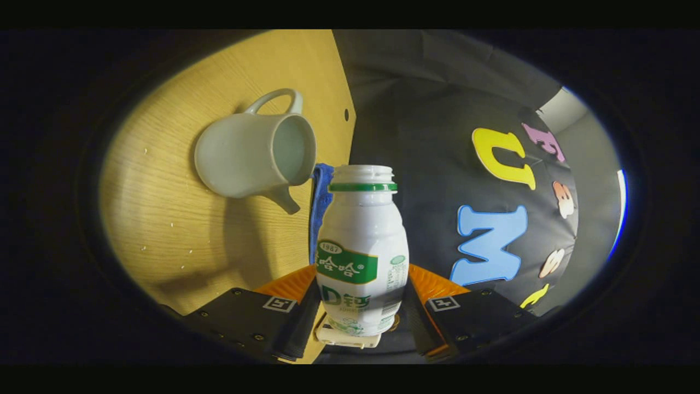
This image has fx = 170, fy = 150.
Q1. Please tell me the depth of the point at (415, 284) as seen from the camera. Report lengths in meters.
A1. Approximately 0.097m.

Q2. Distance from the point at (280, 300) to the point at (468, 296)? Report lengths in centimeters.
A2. Approximately 10.9cm.

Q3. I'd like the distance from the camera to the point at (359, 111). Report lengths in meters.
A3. Approximately 0.536m.

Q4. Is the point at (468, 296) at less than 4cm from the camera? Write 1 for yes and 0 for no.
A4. 0

